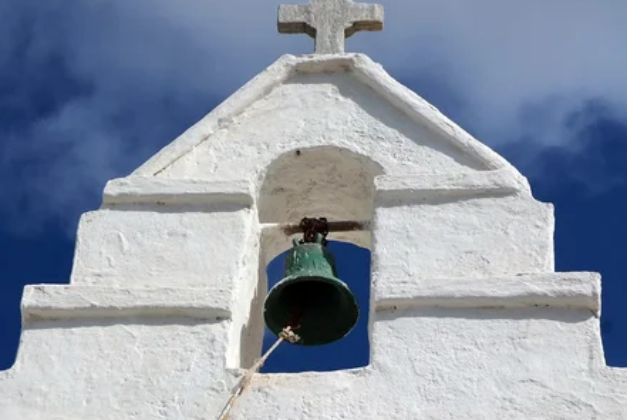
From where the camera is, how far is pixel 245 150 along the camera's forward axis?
8167mm

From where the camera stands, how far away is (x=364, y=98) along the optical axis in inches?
332

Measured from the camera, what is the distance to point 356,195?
27.3 feet

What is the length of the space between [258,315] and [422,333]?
102cm

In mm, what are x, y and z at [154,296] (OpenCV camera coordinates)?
(-673, 366, 7372)

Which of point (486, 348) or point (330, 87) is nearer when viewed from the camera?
point (486, 348)

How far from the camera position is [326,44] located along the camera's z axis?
876 cm

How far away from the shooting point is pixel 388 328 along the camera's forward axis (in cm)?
723

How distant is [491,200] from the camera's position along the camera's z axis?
25.4 ft

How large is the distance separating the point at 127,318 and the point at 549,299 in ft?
5.80

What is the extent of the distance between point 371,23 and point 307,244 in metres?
1.42

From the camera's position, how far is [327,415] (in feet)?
22.6

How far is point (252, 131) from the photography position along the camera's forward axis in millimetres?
8270

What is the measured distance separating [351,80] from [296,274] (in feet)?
3.98

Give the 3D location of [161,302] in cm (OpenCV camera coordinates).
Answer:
(-64, 39, 734)

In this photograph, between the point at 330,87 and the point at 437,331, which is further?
the point at 330,87

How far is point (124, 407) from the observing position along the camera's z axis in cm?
700

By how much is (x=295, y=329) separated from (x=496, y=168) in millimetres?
1162

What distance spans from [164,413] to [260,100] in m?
2.04

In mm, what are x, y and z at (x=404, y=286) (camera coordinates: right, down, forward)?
(383, 323, 7355)
